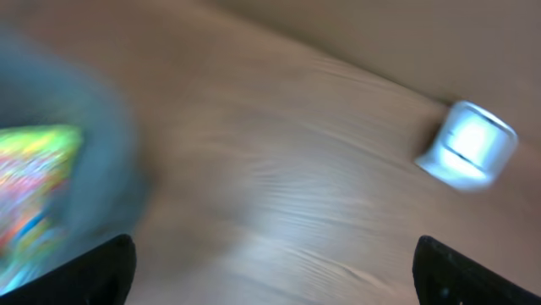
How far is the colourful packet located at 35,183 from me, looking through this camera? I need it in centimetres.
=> 40.9 centimetres
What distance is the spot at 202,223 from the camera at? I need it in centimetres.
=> 45.5 centimetres
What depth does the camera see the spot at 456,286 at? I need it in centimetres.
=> 7.0 centimetres
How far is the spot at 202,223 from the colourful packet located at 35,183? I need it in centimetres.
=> 25.6 centimetres
